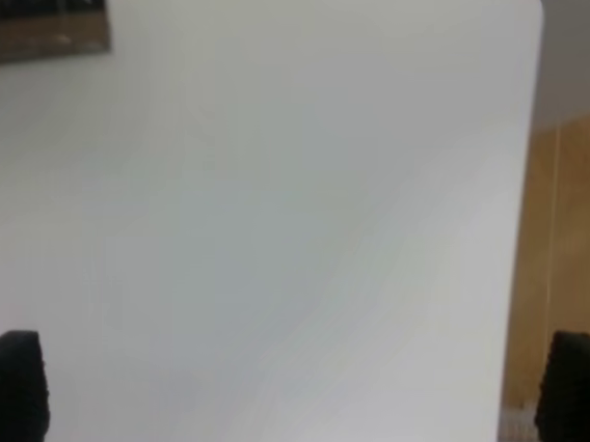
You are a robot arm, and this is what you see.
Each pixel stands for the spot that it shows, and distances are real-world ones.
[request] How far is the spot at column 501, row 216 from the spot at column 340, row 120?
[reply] 13.8 centimeters.
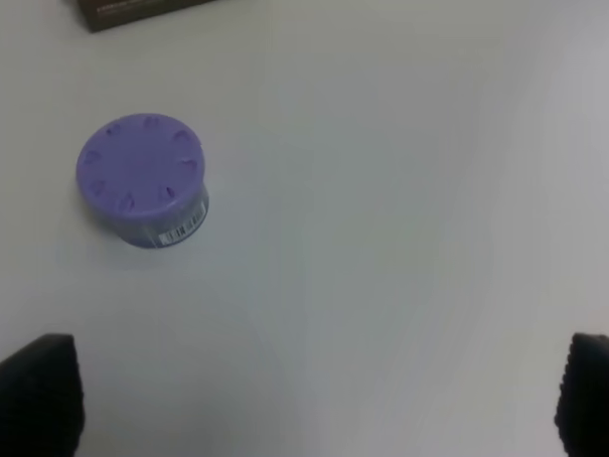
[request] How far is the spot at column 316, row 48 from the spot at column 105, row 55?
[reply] 16.6 centimeters.
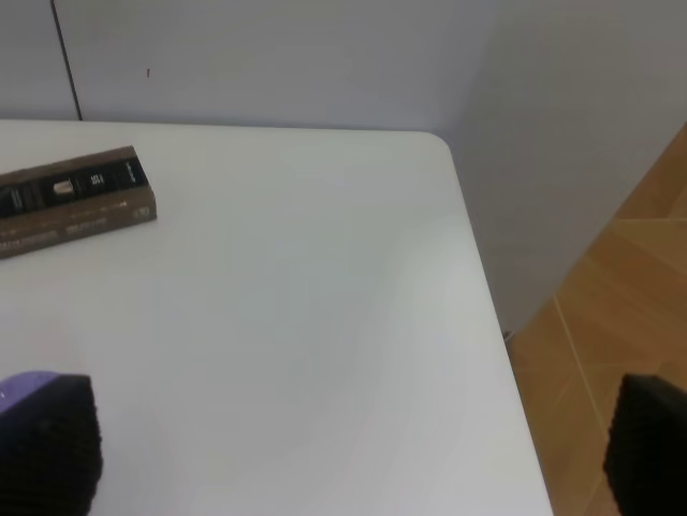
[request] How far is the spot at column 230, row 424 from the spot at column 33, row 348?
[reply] 16.4 centimeters.
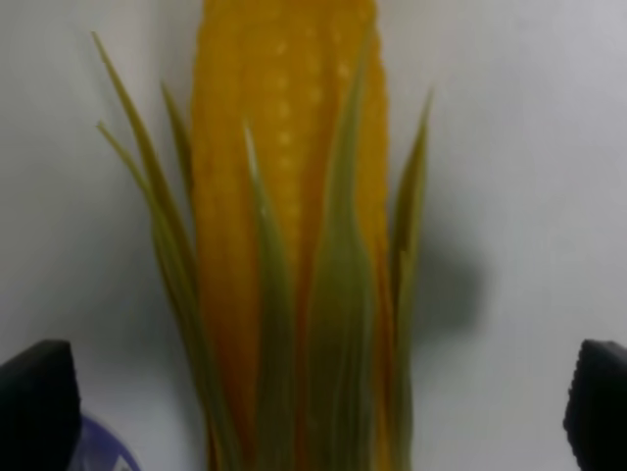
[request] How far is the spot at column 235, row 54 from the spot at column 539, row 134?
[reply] 7.6 centimeters.
